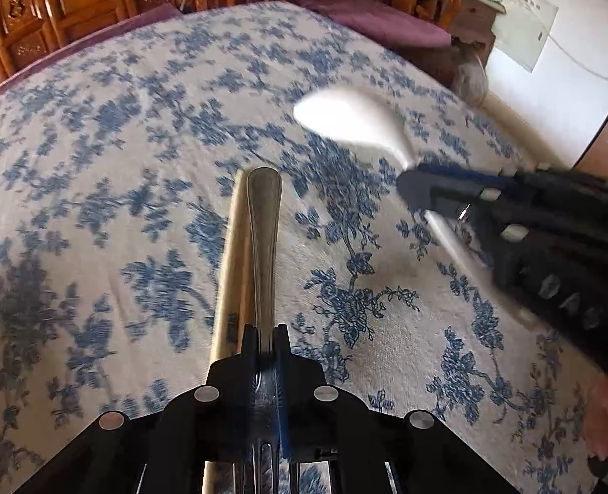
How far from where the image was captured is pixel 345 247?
179 mm

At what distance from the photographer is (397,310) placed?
0.162 m

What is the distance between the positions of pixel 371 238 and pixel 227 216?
8.8 cm

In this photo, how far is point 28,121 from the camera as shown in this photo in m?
0.227

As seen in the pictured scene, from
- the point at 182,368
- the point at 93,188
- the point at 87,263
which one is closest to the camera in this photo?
the point at 182,368

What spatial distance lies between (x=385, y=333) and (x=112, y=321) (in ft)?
0.479

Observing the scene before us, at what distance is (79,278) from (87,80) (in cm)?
29.3

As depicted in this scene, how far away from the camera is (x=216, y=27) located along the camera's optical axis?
35.9 cm

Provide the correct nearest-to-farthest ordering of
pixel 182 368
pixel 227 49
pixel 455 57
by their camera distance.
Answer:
pixel 182 368
pixel 227 49
pixel 455 57

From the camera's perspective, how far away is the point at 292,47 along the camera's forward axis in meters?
0.325

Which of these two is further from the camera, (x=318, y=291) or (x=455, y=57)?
(x=455, y=57)

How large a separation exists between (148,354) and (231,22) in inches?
18.63

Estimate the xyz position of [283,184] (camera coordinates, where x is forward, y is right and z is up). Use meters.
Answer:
(0.198, -0.013, 0.041)

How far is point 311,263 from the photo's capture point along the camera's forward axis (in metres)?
0.171

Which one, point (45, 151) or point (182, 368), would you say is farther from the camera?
point (45, 151)

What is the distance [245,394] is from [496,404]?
0.497 feet

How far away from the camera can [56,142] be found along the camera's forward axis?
0.208 metres

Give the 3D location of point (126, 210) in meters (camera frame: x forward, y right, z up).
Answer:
(0.176, -0.115, 0.025)

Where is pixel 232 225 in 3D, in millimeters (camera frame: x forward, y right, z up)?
(164, -39, 12)

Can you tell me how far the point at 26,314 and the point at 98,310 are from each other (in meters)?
0.058

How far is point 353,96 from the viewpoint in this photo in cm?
13.9

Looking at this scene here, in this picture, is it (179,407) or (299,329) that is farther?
(299,329)

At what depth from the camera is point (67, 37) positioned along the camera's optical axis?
2.040 ft
